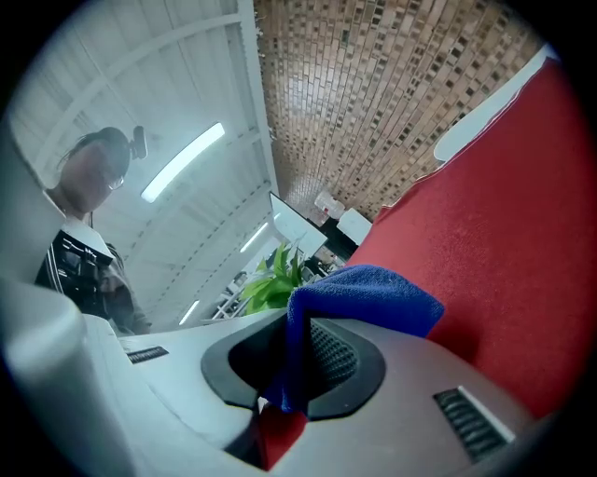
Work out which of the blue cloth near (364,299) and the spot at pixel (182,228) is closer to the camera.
blue cloth near (364,299)
